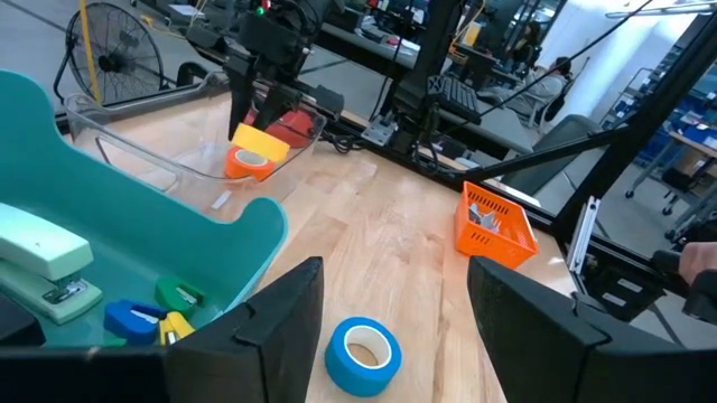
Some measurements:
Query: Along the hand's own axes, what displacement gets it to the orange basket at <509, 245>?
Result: 0.194 m to the right, 0.170 m down, 0.358 m forward
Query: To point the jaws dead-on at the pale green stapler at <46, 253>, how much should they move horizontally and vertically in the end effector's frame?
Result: 0.211 m to the left, 0.052 m down
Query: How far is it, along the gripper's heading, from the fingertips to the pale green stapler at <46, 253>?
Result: About 0.106 m
